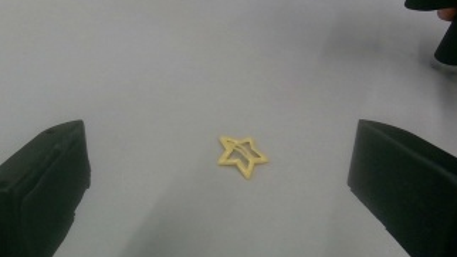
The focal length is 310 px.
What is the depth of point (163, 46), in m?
0.253
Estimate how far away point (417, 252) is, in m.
0.070
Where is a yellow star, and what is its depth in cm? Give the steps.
Location: (240, 146)
Opposite edges: (221, 155), (268, 160)
Size in pixels = √((268 − 221)² + (160 − 155)²) = 47 px
True size ≈ 2.8 cm
Distance = focal length × true size / size in pixels = 310 × 2.8 / 47 = 18.5 cm
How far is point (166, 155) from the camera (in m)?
0.178
